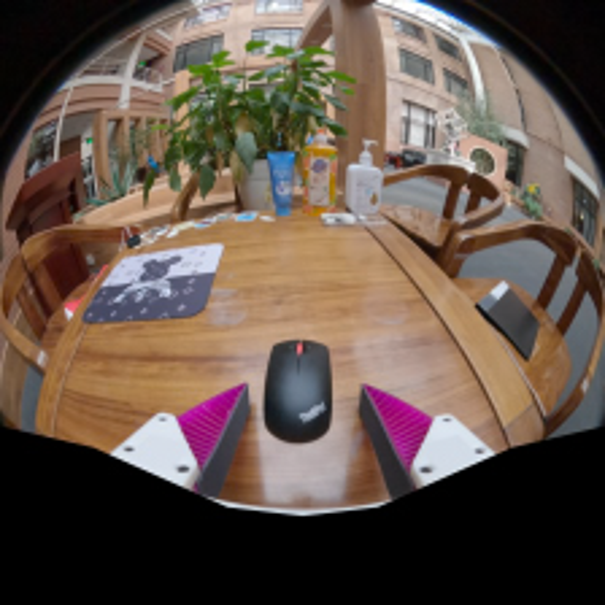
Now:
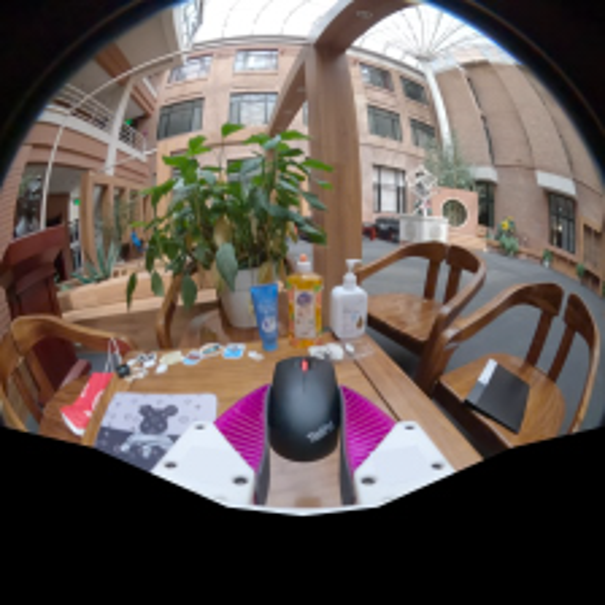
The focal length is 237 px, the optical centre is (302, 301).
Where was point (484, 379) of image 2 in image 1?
[496, 294]
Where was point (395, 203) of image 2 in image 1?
[424, 139]
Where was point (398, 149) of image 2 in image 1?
[430, 91]
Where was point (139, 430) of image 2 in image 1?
[138, 280]
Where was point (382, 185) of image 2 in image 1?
[411, 120]
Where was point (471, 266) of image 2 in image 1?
[490, 194]
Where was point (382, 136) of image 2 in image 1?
[413, 76]
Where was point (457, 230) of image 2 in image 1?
hidden
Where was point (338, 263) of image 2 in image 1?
hidden
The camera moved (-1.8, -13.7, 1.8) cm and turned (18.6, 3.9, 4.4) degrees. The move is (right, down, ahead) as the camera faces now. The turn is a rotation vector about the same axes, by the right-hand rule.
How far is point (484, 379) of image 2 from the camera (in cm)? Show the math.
Same point in image 1: (496, 294)
Lens distortion: too large to triangulate
Estimated depth ≈ 56.6 cm
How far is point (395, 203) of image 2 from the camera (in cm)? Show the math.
Same point in image 1: (424, 139)
Lens distortion: too large to triangulate
Estimated depth ≈ 774.1 cm
